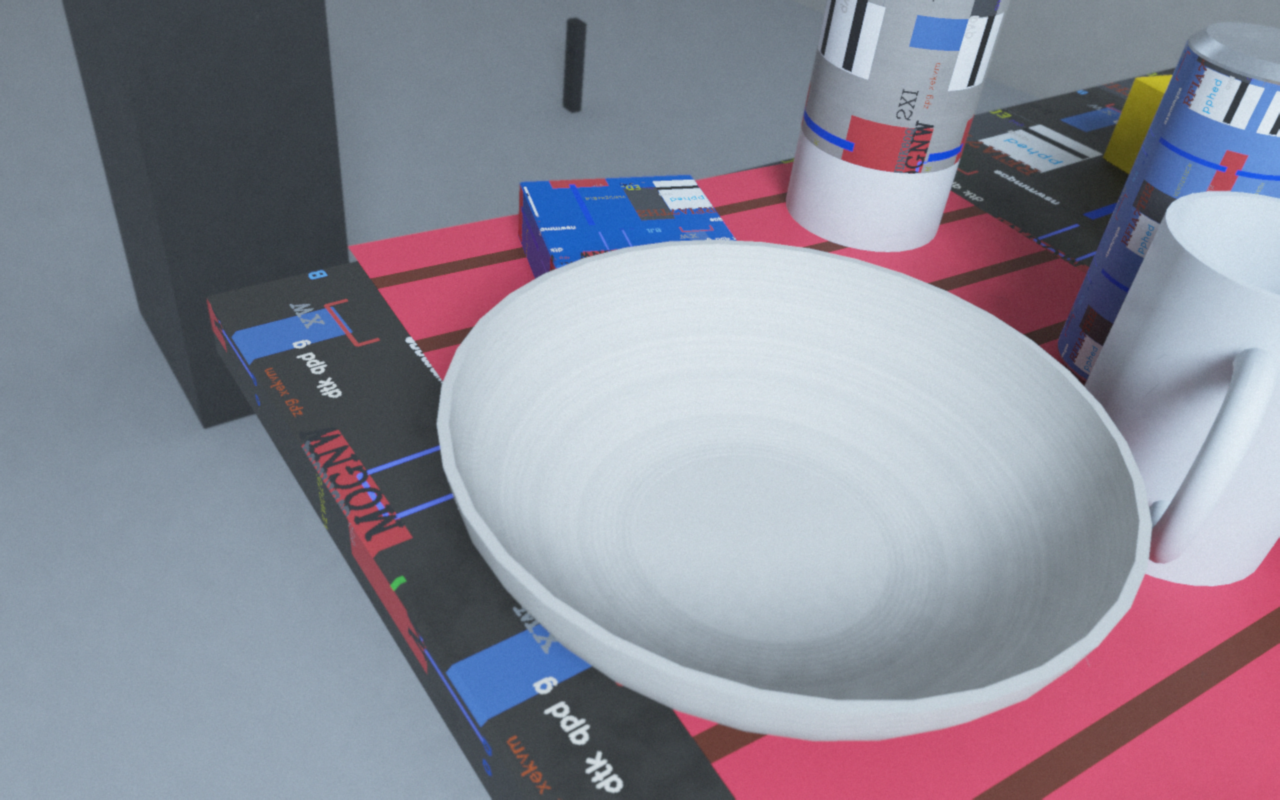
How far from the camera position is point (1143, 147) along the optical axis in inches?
14.29

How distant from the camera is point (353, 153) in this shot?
2.43m

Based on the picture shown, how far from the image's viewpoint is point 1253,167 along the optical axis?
331 mm

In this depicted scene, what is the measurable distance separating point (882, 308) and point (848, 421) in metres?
0.04

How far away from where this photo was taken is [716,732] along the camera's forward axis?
0.26 meters

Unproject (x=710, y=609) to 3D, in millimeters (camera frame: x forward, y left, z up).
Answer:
(289, -20, -60)

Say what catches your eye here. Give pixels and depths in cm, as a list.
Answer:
- bowl (791,488): 33.3 cm

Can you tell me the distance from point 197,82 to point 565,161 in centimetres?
127.3

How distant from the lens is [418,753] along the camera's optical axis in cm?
121.0

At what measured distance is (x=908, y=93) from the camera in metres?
0.43

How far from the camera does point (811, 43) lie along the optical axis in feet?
11.15

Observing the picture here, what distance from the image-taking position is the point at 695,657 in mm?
273

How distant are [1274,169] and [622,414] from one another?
0.23 meters

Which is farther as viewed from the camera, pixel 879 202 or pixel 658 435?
pixel 879 202

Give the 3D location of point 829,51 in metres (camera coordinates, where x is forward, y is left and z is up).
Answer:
(0.441, -0.083, 0.152)

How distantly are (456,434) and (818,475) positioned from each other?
129 mm

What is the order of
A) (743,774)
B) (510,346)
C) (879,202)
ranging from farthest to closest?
(879,202) → (510,346) → (743,774)

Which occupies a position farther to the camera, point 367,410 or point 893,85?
point 893,85
